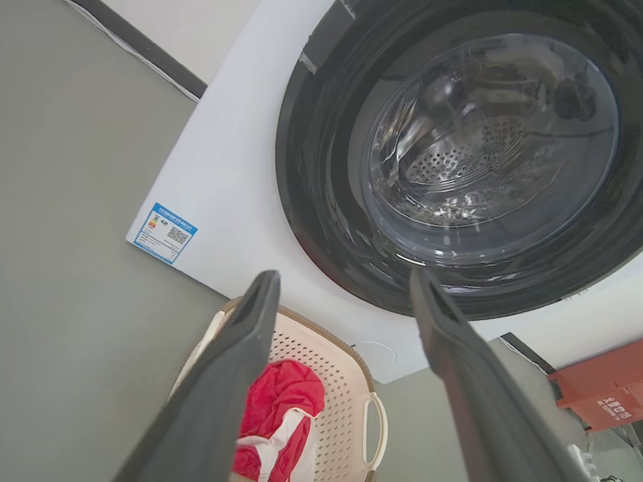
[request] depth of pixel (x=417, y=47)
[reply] 28.4 cm
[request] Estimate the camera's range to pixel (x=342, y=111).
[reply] 32.7 cm
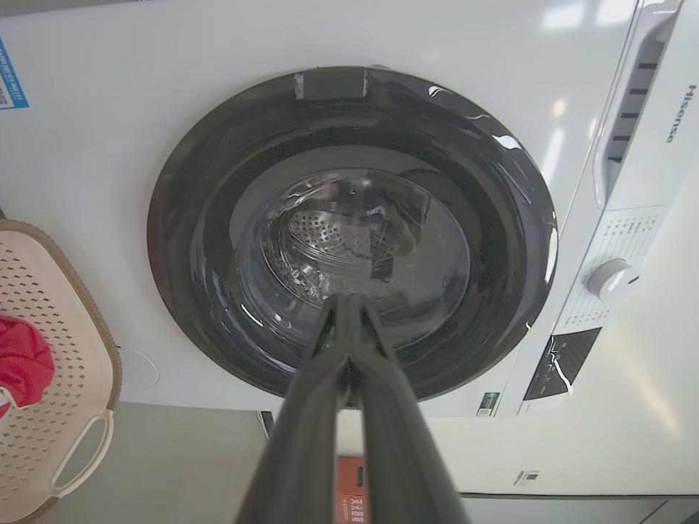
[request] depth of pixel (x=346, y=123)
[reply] 31.1 cm
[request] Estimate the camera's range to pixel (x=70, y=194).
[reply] 39.9 cm
